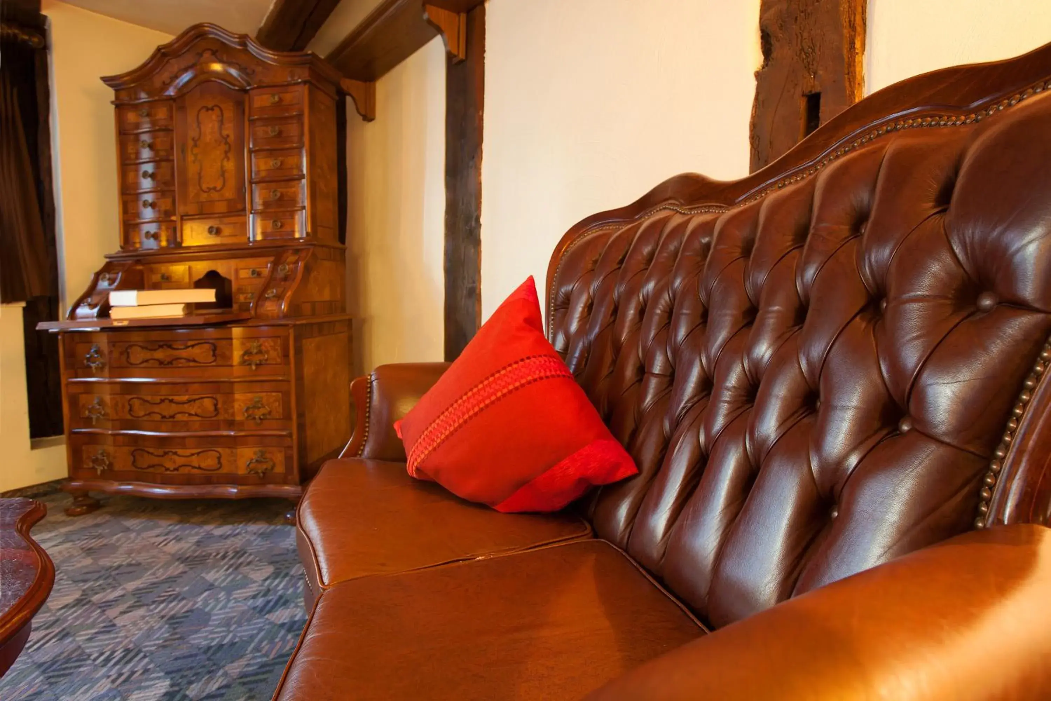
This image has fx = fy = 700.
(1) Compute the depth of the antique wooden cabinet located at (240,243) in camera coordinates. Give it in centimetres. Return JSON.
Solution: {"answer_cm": 269.5}
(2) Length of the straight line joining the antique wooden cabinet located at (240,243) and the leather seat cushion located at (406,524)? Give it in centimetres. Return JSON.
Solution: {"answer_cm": 175.7}
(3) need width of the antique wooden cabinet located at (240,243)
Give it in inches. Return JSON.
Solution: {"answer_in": 36.7}
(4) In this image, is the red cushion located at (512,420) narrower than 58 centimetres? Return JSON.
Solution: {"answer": true}
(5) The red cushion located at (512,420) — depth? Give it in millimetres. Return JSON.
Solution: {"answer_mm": 1399}
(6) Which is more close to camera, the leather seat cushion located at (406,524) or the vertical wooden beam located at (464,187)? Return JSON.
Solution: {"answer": "leather seat cushion"}
